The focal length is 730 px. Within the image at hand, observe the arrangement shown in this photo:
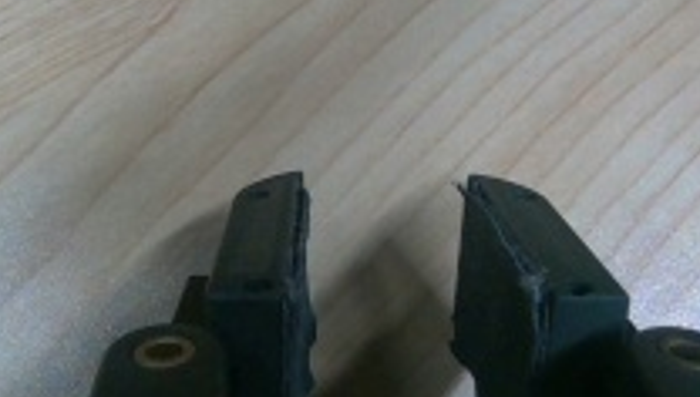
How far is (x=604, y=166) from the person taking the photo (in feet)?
0.405

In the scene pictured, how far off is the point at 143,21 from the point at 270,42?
0.022 m

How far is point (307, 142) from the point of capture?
11.9cm

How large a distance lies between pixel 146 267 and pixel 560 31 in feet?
0.270

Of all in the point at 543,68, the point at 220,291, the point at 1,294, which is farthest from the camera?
the point at 543,68

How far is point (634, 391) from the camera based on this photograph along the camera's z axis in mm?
68

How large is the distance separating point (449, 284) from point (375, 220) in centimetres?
1.5

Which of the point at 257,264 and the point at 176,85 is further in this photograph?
the point at 176,85

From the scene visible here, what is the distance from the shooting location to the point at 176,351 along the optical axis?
0.070 metres

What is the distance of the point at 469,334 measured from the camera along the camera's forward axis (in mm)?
97

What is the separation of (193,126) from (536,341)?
0.068 m

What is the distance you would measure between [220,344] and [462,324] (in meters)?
0.044

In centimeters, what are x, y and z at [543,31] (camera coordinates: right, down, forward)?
(3.4, -2.9, 13.1)

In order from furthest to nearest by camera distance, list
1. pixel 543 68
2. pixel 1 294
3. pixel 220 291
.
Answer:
pixel 543 68, pixel 1 294, pixel 220 291

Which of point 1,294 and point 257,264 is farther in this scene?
point 1,294

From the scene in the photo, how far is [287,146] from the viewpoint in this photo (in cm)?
11.8

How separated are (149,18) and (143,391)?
7.9 centimetres

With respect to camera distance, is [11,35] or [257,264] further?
[11,35]

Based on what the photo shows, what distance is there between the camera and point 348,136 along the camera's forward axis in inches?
4.73

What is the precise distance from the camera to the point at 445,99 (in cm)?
12.5

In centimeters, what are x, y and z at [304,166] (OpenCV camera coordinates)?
(-0.7, -0.5, 11.8)

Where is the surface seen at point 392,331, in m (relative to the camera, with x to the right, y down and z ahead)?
(0.006, 0.020, 0.110)

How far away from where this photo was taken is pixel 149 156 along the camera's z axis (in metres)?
0.115
